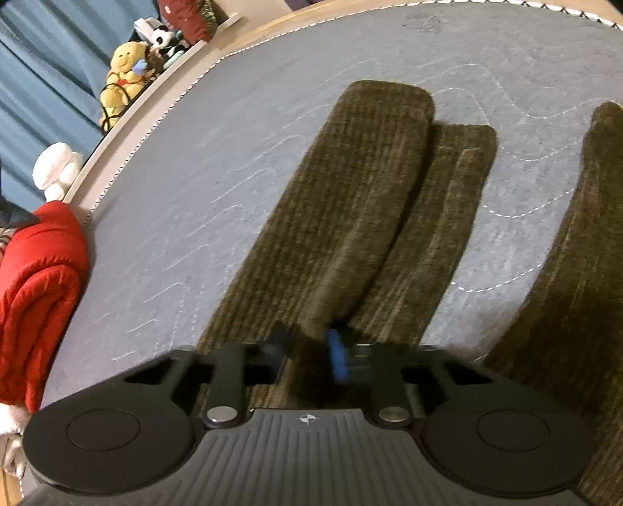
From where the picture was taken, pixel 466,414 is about 53 mm away.
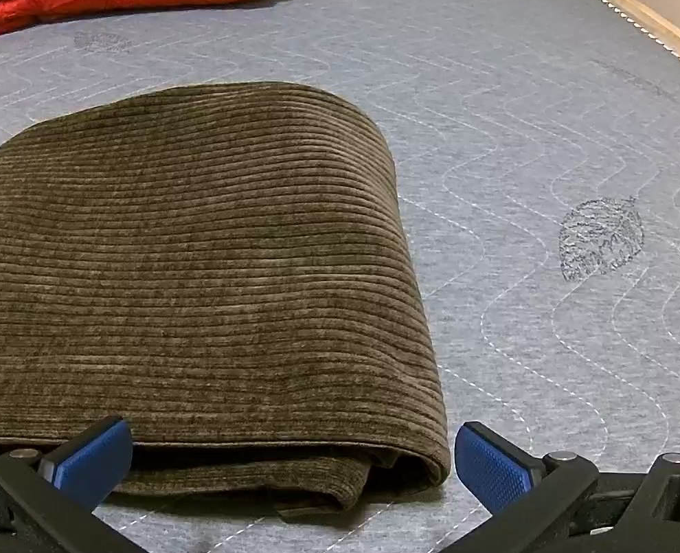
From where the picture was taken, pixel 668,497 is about 71 mm away.
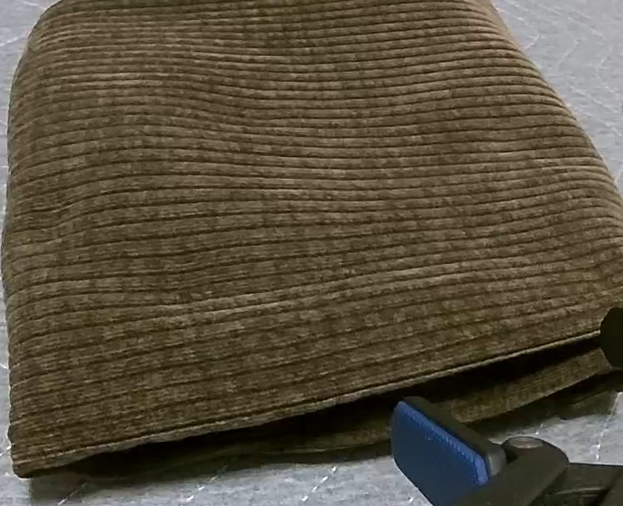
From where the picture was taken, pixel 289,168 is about 250 mm away.
